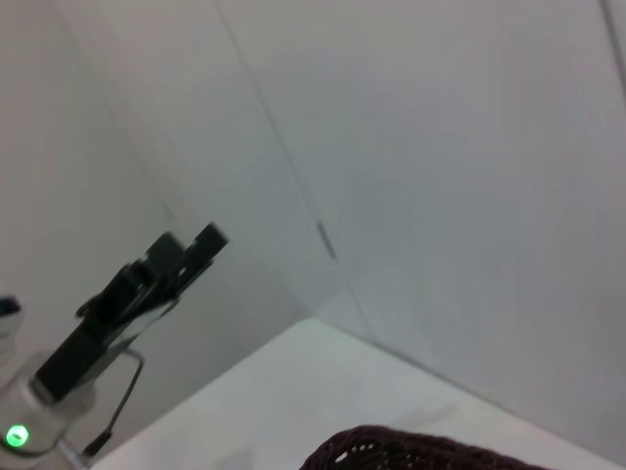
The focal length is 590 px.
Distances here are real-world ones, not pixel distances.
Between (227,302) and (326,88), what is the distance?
0.812 meters

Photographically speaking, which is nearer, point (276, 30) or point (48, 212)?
point (276, 30)

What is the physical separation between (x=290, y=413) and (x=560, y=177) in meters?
0.462

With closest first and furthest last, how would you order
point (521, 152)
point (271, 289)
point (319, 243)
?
point (521, 152) → point (319, 243) → point (271, 289)

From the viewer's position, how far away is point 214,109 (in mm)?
742

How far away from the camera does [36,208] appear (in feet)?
3.469

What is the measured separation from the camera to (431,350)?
585 mm

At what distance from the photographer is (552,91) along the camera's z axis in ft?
0.998

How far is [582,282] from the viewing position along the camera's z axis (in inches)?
13.75

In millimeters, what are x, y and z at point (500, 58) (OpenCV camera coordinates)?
(97, -96, 322)

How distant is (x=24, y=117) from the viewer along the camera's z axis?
103.7 centimetres

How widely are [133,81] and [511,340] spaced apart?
2.500 feet

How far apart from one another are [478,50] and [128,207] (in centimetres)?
92.9

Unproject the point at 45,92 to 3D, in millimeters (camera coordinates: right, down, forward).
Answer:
(-481, -253, 1051)

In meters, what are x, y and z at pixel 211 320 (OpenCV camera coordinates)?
(-0.229, 0.179, 1.257)

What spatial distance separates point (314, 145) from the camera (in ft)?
1.871

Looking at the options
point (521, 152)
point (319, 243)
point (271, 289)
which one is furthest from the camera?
point (271, 289)

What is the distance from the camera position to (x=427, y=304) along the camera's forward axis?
1.774 feet

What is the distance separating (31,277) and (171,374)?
0.335 m

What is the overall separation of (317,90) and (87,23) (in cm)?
66.9

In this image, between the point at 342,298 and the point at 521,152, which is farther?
the point at 342,298

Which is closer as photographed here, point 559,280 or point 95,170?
point 559,280

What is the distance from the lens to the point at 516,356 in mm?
455
